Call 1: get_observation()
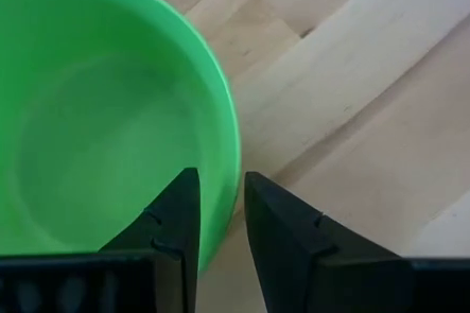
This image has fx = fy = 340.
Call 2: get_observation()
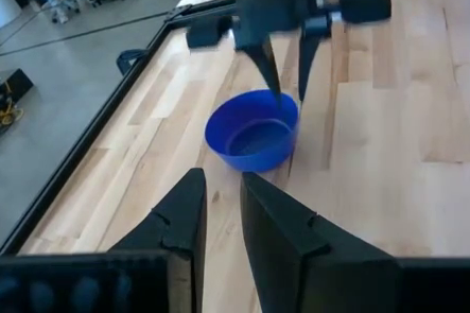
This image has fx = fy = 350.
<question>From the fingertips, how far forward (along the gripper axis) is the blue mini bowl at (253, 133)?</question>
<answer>About 33.6 centimeters.</answer>
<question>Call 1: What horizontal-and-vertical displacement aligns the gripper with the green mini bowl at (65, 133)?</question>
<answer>Left: 6.7 centimeters, then up: 0.0 centimeters.</answer>
